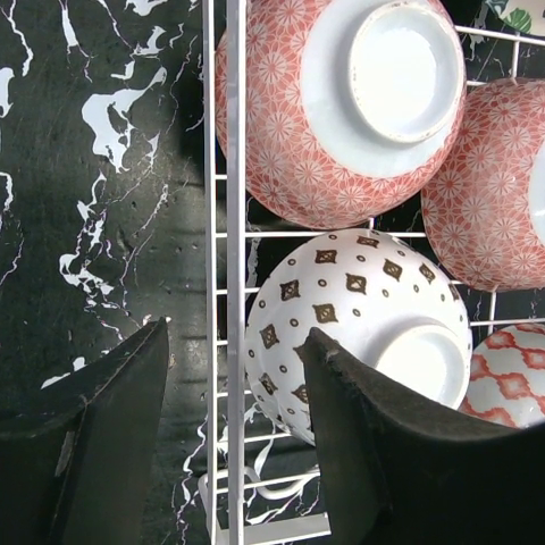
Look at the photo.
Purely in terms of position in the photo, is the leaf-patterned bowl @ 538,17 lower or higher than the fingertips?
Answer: Higher.
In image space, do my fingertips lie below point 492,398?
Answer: No.
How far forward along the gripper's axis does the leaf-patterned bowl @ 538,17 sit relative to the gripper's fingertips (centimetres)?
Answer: ~16.8cm.
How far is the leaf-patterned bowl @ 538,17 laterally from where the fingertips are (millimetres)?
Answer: 155mm right.
